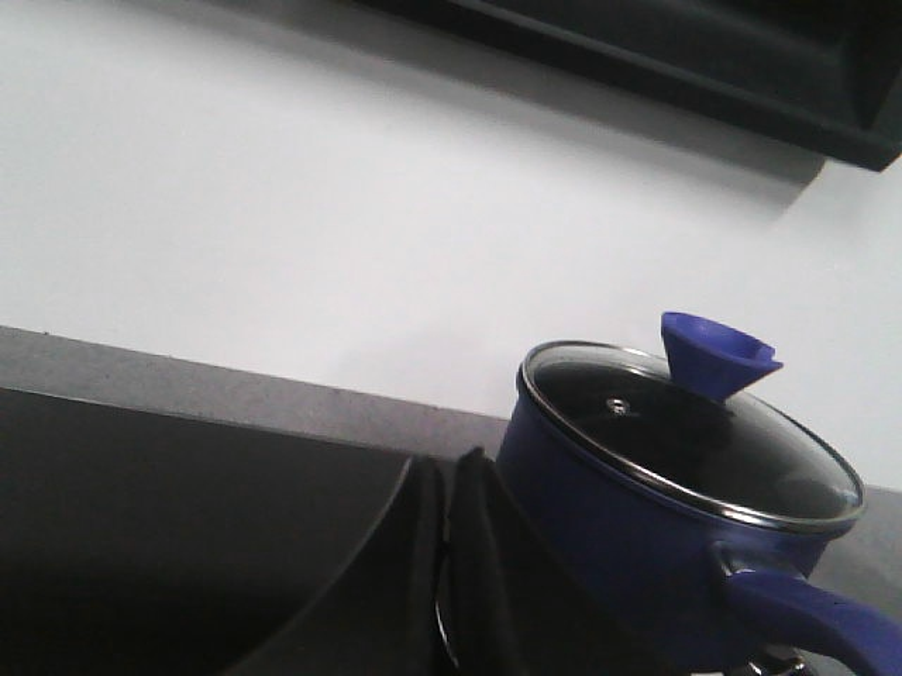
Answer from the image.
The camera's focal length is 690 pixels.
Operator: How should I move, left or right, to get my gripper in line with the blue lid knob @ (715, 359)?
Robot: Right!
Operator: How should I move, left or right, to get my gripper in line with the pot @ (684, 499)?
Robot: Right!
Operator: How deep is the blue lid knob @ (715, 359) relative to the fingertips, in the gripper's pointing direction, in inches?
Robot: 7.3 inches in the pointing direction.
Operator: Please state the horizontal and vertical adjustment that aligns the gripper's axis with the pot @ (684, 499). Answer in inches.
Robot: The alignment correction needed for the pot @ (684, 499) in the tool frame is 3.6 inches to the right and 3.6 inches down.
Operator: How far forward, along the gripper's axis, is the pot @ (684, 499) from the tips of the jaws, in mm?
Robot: Roughly 129 millimetres.
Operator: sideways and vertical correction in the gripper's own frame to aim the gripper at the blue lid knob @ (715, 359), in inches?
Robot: The gripper should go 4.7 inches to the right and 2.3 inches down.
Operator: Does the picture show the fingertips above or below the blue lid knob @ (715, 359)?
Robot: The fingertips appear below the blue lid knob @ (715, 359) in the picture.
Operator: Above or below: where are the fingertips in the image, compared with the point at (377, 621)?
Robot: The fingertips appear above the point at (377, 621) in the image.
